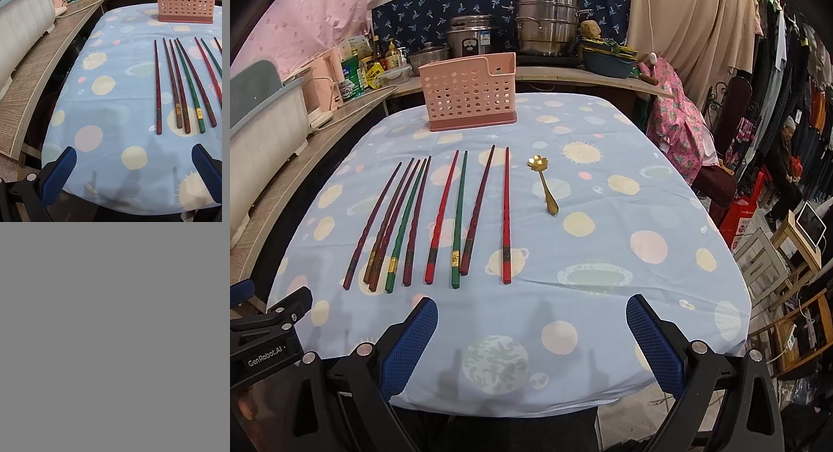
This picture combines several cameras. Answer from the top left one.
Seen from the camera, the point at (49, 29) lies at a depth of 375 mm.
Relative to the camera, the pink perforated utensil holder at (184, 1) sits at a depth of 274 mm.
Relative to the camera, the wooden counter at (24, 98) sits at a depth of 226 mm.
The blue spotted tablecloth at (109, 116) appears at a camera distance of 233 mm.
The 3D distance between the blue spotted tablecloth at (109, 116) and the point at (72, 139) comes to 75 mm.
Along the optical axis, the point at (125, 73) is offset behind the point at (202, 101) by 80 mm.
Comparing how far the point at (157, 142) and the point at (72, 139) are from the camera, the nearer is the point at (157, 142).
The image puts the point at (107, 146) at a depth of 207 mm.
